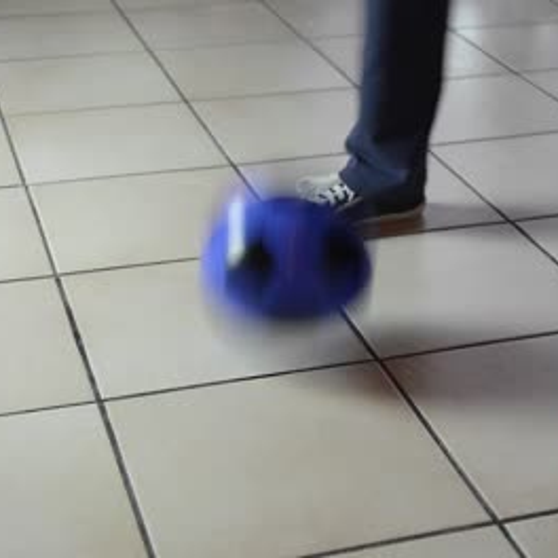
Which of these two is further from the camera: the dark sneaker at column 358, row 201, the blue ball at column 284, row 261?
the dark sneaker
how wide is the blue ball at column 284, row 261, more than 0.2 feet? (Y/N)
Y
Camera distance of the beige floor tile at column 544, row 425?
around 7.0 feet
